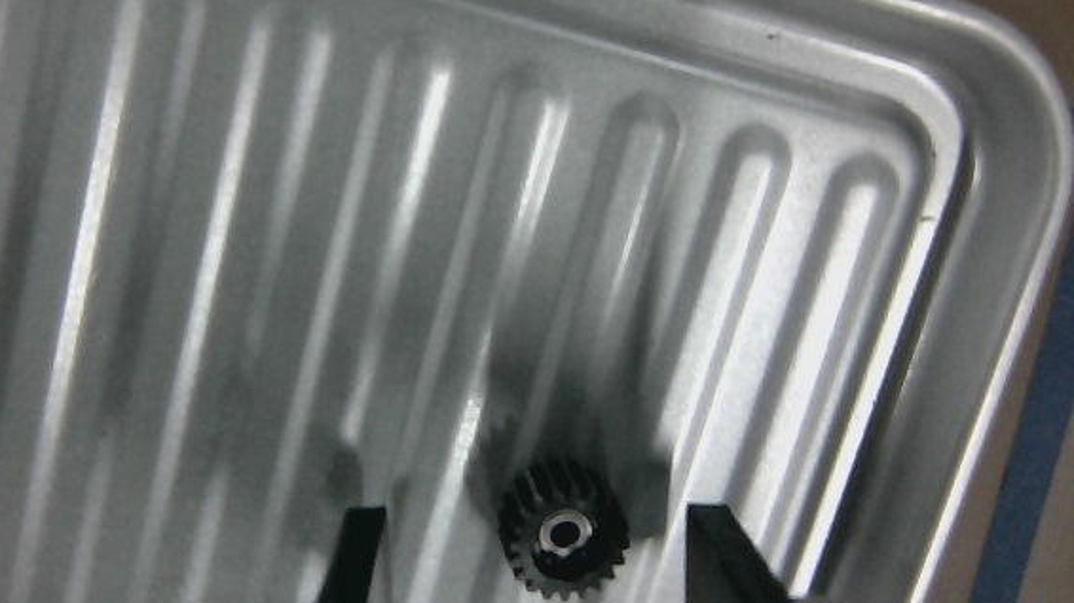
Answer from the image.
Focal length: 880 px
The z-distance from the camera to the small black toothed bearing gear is 6 inches.
